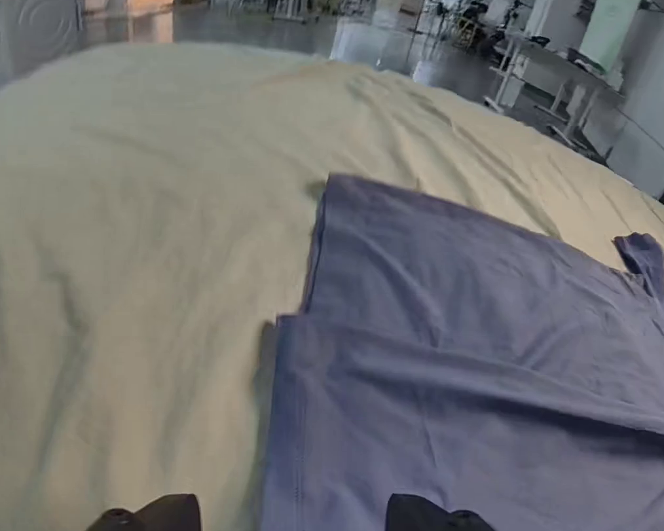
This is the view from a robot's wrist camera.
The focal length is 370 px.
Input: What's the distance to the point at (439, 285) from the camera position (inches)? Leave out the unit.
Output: 11.8
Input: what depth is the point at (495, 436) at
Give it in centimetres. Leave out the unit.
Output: 20.9
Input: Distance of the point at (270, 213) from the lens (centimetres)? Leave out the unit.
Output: 32.6
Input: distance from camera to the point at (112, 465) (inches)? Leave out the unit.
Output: 5.9
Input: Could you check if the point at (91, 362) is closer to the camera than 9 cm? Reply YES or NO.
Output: NO
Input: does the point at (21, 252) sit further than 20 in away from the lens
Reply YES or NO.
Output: NO
